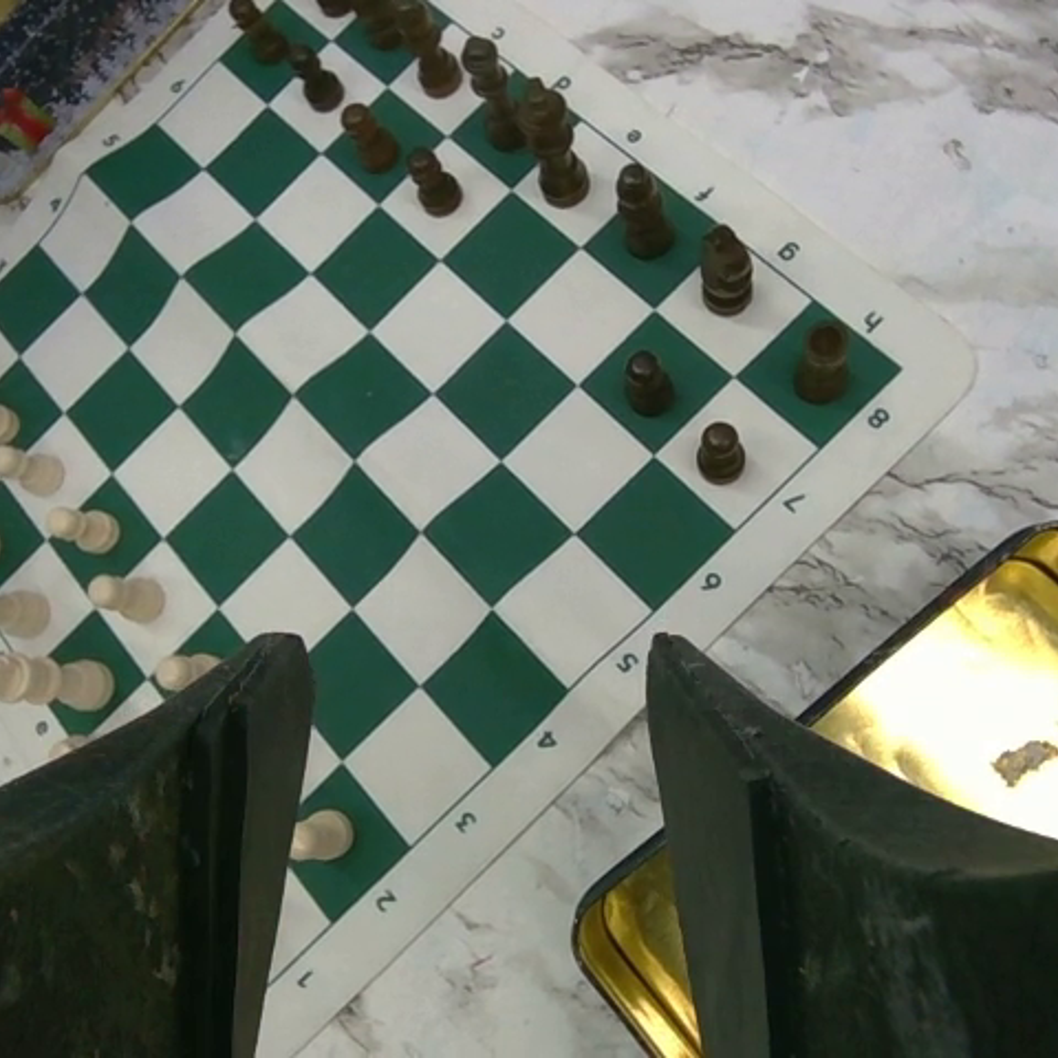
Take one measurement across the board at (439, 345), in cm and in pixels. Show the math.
Actual span ≈ 32.3 cm
Edges: (40, 741), (665, 122)
Span in the image = √((665 − 40)² + (741 − 122)²) = 880 px
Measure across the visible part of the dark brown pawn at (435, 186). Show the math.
Actual span ≈ 2.5 cm
Edges: (417, 149), (448, 212)
Span in the image = √((448 − 417)² + (212 − 149)²) = 70 px
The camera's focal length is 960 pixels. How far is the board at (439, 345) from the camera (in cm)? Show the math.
Depth = focal length × actual span ÷ span in the image = 960 × 32.3 ÷ 880 = 35.2 cm
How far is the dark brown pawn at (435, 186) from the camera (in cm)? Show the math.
Depth = focal length × actual span ÷ span in the image = 960 × 2.5 ÷ 70 = 34.3 cm
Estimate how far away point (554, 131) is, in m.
0.308
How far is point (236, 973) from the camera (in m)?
0.107
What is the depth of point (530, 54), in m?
0.365
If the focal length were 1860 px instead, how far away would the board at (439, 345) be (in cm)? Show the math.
Depth = focal length × actual span ÷ span in the image = 1860 × 32.3 ÷ 880 = 68.3 cm
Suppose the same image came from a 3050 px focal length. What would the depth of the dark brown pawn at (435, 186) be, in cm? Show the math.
Depth = focal length × actual span ÷ span in the image = 3050 × 2.5 ÷ 70 = 108.9 cm
